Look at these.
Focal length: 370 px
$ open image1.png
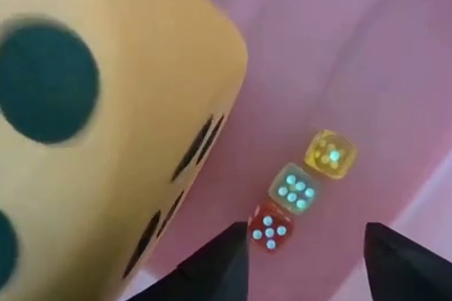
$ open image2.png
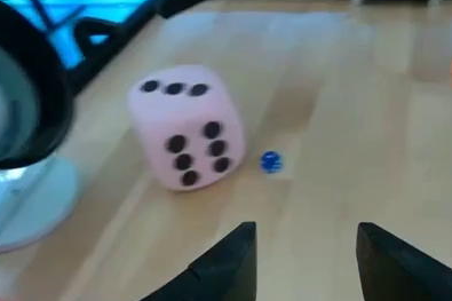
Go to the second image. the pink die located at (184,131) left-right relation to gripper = left
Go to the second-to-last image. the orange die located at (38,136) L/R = left
